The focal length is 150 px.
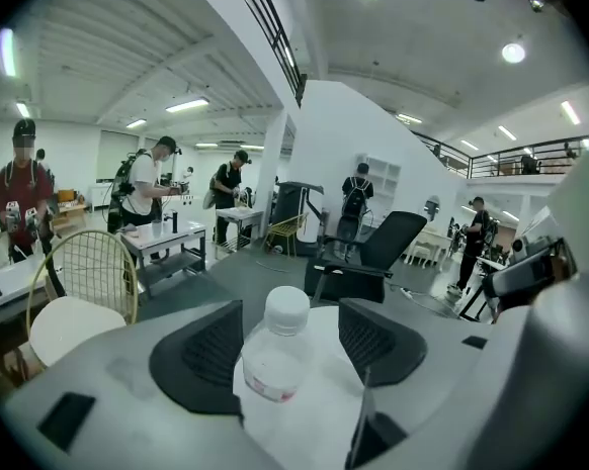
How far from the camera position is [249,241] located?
2778 mm

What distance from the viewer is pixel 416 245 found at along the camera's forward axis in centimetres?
273.6

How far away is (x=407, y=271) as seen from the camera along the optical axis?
243.4 cm

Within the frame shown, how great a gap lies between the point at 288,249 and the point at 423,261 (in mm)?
3331

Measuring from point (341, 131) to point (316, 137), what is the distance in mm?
554

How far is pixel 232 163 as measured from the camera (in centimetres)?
212.7

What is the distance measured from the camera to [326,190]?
3.143 meters

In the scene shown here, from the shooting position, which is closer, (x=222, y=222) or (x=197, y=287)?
(x=197, y=287)

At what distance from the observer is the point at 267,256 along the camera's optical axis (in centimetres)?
213.2

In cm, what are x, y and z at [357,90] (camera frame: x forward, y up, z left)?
(476.1, 620.5, -277.2)

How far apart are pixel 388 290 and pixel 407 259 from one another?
5.224 ft

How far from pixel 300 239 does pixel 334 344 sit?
1902mm

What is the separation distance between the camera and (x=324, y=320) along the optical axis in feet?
1.221

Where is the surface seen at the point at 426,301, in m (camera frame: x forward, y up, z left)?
(1.546, -0.881, -1.694)

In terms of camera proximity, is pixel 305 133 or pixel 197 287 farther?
pixel 305 133

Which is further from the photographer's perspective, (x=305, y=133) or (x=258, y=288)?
(x=305, y=133)

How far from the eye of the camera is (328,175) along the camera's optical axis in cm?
305.2

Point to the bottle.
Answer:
[275,373]
